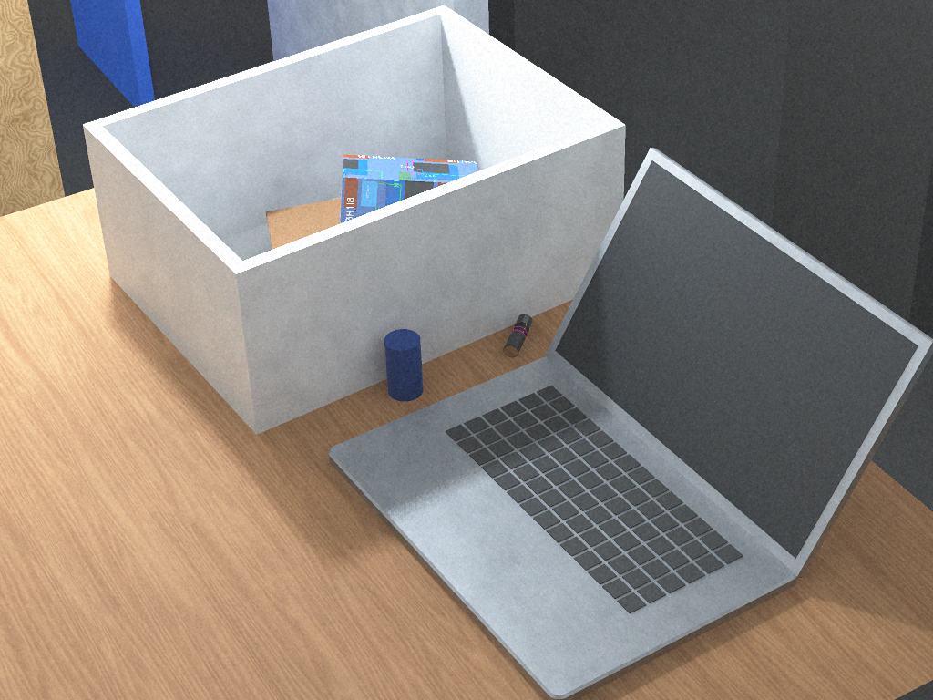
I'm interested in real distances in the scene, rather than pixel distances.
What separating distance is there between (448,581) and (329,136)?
59.1cm

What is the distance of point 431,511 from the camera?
4.894 ft

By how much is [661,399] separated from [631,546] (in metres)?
0.151

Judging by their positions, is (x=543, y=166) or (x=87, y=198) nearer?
(x=543, y=166)

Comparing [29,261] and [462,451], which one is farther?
[29,261]

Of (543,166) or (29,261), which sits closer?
(543,166)

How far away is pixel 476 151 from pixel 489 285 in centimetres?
26.8

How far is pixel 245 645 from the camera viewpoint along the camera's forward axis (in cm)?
139.5

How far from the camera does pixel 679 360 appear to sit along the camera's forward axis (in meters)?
1.537

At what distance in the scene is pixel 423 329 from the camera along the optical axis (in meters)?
1.648

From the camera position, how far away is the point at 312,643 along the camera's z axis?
1.395m

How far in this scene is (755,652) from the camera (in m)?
1.374

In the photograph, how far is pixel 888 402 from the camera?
1.381 meters

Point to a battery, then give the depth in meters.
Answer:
(517, 335), 1.675 meters

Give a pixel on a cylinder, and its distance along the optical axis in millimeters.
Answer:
[404,365], 1602 millimeters

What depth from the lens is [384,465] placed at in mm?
1540

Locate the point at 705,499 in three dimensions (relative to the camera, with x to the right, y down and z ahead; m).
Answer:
(0.195, 0.121, 1.494)

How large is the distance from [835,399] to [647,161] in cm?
29.8

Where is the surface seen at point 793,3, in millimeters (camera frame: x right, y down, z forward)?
(559, -593, 3139)
